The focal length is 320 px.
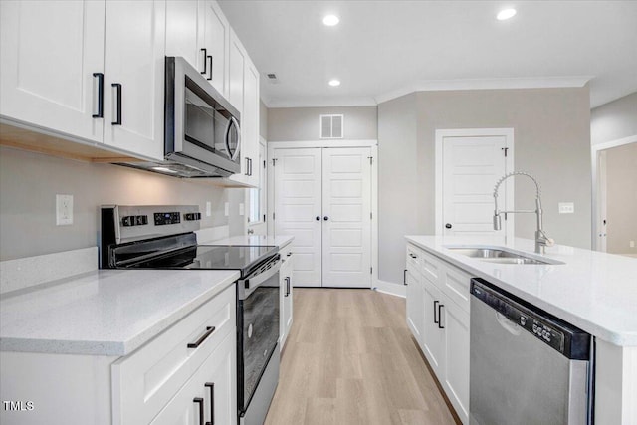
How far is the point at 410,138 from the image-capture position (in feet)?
13.5

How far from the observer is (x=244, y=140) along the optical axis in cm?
241

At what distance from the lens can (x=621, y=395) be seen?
68 cm

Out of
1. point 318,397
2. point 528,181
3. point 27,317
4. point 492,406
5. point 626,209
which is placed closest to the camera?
point 27,317

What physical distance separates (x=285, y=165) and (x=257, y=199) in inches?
26.7

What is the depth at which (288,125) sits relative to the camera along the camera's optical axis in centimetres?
468

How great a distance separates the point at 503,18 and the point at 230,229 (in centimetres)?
302

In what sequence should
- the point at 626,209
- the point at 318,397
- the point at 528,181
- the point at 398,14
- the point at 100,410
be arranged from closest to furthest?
the point at 100,410 → the point at 318,397 → the point at 398,14 → the point at 528,181 → the point at 626,209

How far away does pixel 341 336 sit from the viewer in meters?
2.84

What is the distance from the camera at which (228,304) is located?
48.7 inches

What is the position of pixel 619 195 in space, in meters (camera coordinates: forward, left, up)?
(6.07, -5.77, 0.32)

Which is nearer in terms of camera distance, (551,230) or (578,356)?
(578,356)

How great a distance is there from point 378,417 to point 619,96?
5.48 metres

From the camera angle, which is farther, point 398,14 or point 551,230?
point 551,230

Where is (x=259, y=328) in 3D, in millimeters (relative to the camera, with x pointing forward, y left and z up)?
(1577, 295, -580)

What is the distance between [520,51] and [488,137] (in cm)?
103

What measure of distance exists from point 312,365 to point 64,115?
6.93 feet

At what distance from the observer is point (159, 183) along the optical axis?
6.08 feet

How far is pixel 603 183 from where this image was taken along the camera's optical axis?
16.0 ft

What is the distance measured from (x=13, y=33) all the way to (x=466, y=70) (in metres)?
4.00

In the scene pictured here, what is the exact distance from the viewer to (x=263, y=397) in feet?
5.48

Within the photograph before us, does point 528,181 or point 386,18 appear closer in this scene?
point 386,18

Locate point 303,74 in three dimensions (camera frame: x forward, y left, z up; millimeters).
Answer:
(3754, 183, 1640)
